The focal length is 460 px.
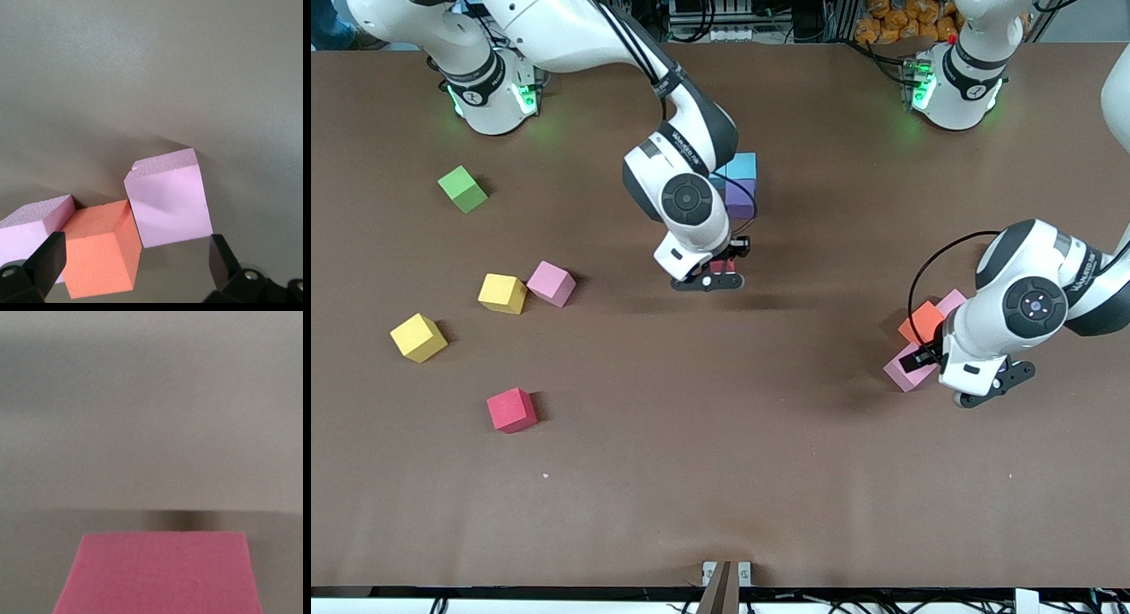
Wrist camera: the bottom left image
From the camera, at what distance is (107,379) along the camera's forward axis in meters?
0.185

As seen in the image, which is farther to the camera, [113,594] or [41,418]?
[41,418]

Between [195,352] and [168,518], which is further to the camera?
[168,518]

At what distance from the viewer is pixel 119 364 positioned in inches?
7.18

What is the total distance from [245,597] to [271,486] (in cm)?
7.1

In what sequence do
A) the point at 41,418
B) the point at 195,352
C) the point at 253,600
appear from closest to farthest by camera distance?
the point at 253,600 < the point at 195,352 < the point at 41,418

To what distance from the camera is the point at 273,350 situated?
0.170m

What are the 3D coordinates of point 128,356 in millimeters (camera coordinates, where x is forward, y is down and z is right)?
(181, -42, -9)

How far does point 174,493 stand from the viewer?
198 millimetres

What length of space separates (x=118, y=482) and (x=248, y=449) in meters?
0.058

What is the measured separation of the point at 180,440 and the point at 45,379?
0.061 meters

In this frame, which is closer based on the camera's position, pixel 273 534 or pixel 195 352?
pixel 195 352

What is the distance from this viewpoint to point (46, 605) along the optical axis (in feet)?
0.756

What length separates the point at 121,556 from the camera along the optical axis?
0.154m

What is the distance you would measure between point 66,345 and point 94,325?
0.014 metres

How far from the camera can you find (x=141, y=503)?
20.2cm

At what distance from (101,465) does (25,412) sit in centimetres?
3.9

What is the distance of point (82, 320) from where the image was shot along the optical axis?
0.179 m

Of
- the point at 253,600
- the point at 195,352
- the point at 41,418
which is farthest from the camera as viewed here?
the point at 41,418

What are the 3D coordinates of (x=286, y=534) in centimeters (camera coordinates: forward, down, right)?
(19.5, 3.2, 5.9)

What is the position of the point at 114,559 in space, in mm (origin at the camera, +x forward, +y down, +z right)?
(153, 32, -12)

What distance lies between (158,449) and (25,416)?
0.190 feet

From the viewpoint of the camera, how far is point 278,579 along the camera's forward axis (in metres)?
0.204
